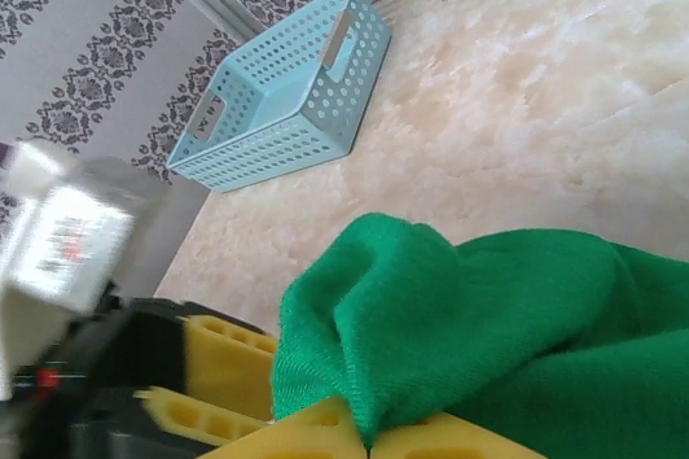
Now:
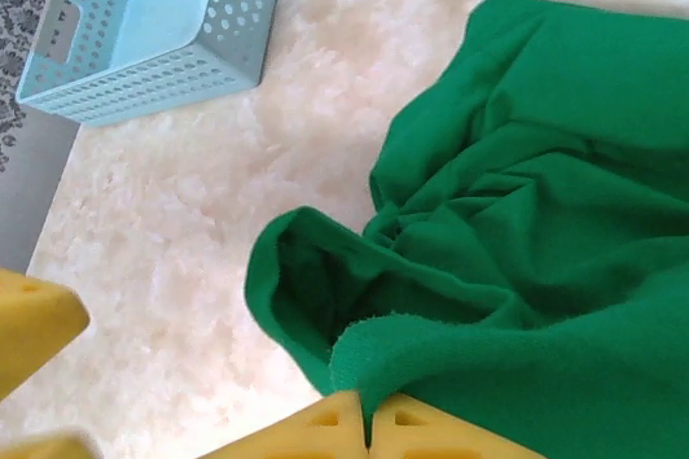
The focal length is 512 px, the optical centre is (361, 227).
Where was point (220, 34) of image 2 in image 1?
[321, 110]
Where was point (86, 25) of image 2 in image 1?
[227, 115]
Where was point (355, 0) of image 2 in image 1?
[433, 85]
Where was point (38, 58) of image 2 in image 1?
[187, 136]
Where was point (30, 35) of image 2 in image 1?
[186, 123]
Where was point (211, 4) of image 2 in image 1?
[316, 87]
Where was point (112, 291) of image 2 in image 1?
hidden
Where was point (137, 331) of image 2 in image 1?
hidden
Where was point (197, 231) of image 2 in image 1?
[282, 270]
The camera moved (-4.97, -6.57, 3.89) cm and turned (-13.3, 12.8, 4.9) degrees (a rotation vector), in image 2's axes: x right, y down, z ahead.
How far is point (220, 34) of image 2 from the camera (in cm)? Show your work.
Same point in image 1: (321, 110)
Lens distortion: small
Without the rotation = (321, 110) rotated by (13.3, -12.8, -4.9) degrees = (175, -25)
Shift in y = -25 - 34 = -59 px
Pixels from centre = -25 - 227 = -252 px
Depth = (focal length * move down - pixels from centre * move ahead) / shift = (512 * (-6.57) - (-252) * 3.89) / (-59) = (-3363.84 - (-980.28)) / (-59) = -2383.56 / (-59) = 40.4 cm
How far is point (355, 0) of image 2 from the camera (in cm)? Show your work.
Same point in image 1: (433, 85)
Lens distortion: small
Without the rotation = (433, 85) rotated by (13.3, -12.8, -4.9) degrees = (300, -55)
Shift in x = 300 - 355 = -55 px
Pixels from centre = 300 - 361 = -61 px
Depth = (focal length * move right - pixels from centre * move ahead) / shift = (512 * (-4.97) - (-61) * 3.89) / (-55) = (-2544.64 - (-237.29)) / (-55) = -2307.35 / (-55) = 42.0 cm
